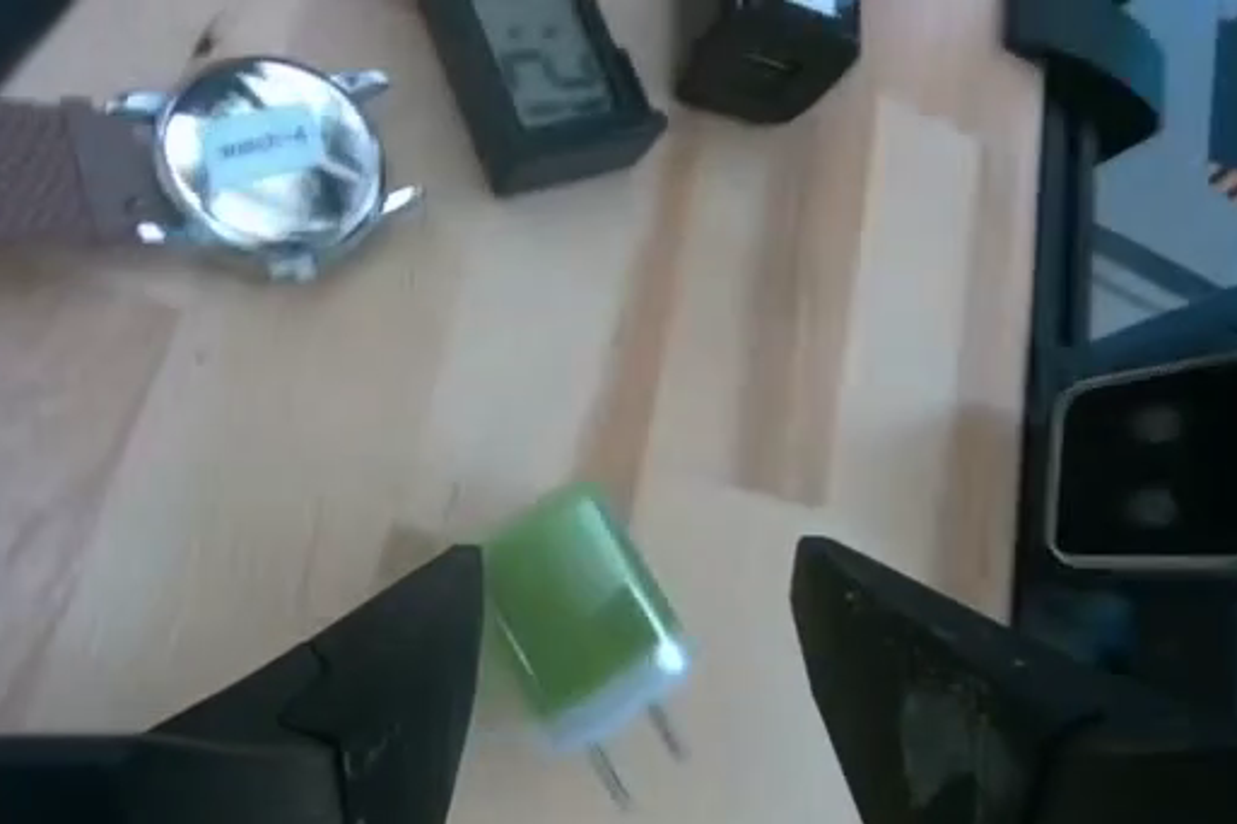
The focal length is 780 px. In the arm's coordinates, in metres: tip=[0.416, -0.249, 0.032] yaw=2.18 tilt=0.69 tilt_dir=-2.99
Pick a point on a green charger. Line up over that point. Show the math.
Green charger: at (577, 613)
Where the gripper would land: (633, 581)
Gap right in the image ≈ -0.008 m
Gap up in the image ≈ -0.005 m
Image right, in the arm's axes = (cos(yaw), sin(yaw)) = (cos(2.18), sin(2.18)) = (-0.572, 0.820)
Image up, in the arm's axes = (-sin(yaw), cos(yaw)) = (-0.820, -0.572)
Move = gap right × image right + gap up × image up = -0.008 × (-0.572, 0.820) + (-0.005) × (-0.820, -0.572) = (0.009, -0.004) m
New position = tip + move = (0.416, -0.249) + (0.009, -0.004) = (0.425, -0.253) m
Length of the move = √(0.009² + (-0.004)²) = 0.010 m
Lined up before the move (within 0.02 m)? 0.010 < 0.02, so yes
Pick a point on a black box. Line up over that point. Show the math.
Black box: at (765, 56)
Where the gripper would land: (633, 581)
Gap right in the image ≈ 0.032 m
Gap up in the image ≈ 0.104 m
Image right, in the arm's axes = (cos(yaw), sin(yaw)) = (cos(2.18), sin(2.18)) = (-0.572, 0.820)
Image up, in the arm's axes = (-sin(yaw), cos(yaw)) = (-0.820, -0.572)
Move = gap right × image right + gap up × image up = 0.032 × (-0.572, 0.820) + 0.104 × (-0.820, -0.572) = (-0.104, -0.033) m
New position = tip + move = (0.416, -0.249) + (-0.104, -0.033) = (0.312, -0.282) m
Length of the move = √((-0.104)² + (-0.033)²) = 0.109 m
Lined up before the move (within 0.02 m)? 0.109 ≥ 0.02, so no
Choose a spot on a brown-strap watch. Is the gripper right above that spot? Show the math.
Brown-strap watch: at (261, 155)
Where the gripper would land: (633, 581)
Gap right in the image ≈ -0.058 m
Gap up in the image ≈ 0.070 m
Image right, in the arm's axes = (cos(yaw), sin(yaw)) = (cos(2.18), sin(2.18)) = (-0.572, 0.820)
Image up, in the arm's axes = (-sin(yaw), cos(yaw)) = (-0.820, -0.572)
Move = gap right × image right + gap up × image up = -0.058 × (-0.572, 0.820) + 0.070 × (-0.820, -0.572) = (-0.024, -0.088) m
New position = tip + move = (0.416, -0.249) + (-0.024, -0.088) = (0.392, -0.337) m
Length of the move = √((-0.024)² + (-0.088)²) = 0.091 m
Lined up (within 0.02 m)? 0.091 ≥ 0.02, so no
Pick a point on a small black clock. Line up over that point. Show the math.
Small black clock: at (550, 75)
Where the gripper would land: (633, 581)
Gap right in the image ≈ -0.009 m
Gap up in the image ≈ 0.097 m
Image right, in the arm's axes = (cos(yaw), sin(yaw)) = (cos(2.18), sin(2.18)) = (-0.572, 0.820)
Image up, in the arm's axes = (-sin(yaw), cos(yaw)) = (-0.820, -0.572)
Move = gap right × image right + gap up × image up = -0.009 × (-0.572, 0.820) + 0.097 × (-0.820, -0.572) = (-0.074, -0.063) m
New position = tip + move = (0.416, -0.249) + (-0.074, -0.063) = (0.342, -0.312) m
Length of the move = √((-0.074)² + (-0.063)²) = 0.097 m
Lined up before the move (within 0.02 m)? 0.097 ≥ 0.02, so no
